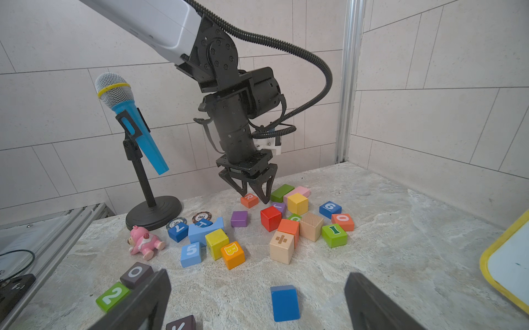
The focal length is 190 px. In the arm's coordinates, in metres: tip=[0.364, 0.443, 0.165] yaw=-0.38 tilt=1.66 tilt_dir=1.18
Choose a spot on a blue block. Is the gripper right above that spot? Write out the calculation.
Blue block: at (285, 306)
Spot straight below the gripper: below the image
Error right in the image ≈ 0.023 m
Error up in the image ≈ 0.082 m
Image right, in the arm's axes = (cos(yaw), sin(yaw)) = (cos(-0.38), sin(-0.38)) = (0.929, -0.371)
Image up, in the arm's axes = (-sin(yaw), cos(yaw)) = (0.371, 0.929)
Move = error right × image right + error up × image up = 0.023 × (0.929, -0.371) + 0.082 × (0.371, 0.929) = (0.052, 0.068) m
Target = tip + move = (0.364, 0.443) + (0.052, 0.068) = (0.416, 0.511) m
Distance to move = √(0.052² + 0.068²) = 0.086 m
Lined up (within 0.02 m)? 0.086 ≥ 0.02, so no
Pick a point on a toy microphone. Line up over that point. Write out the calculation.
Toy microphone: at (114, 92)
Spot straight below the gripper: below the image
Error right in the image ≈ -0.238 m
Error up in the image ≈ 0.273 m
Image right, in the arm's axes = (cos(yaw), sin(yaw)) = (cos(-0.38), sin(-0.38)) = (0.929, -0.371)
Image up, in the arm's axes = (-sin(yaw), cos(yaw)) = (0.371, 0.929)
Move = error right × image right + error up × image up = -0.238 × (0.929, -0.371) + 0.273 × (0.371, 0.929) = (-0.120, 0.342) m
Target = tip + move = (0.364, 0.443) + (-0.120, 0.342) = (0.244, 0.785) m
Distance to move = √((-0.120)² + 0.342²) = 0.362 m
Lined up already (within 0.02 m)? 0.362 ≥ 0.02, so no
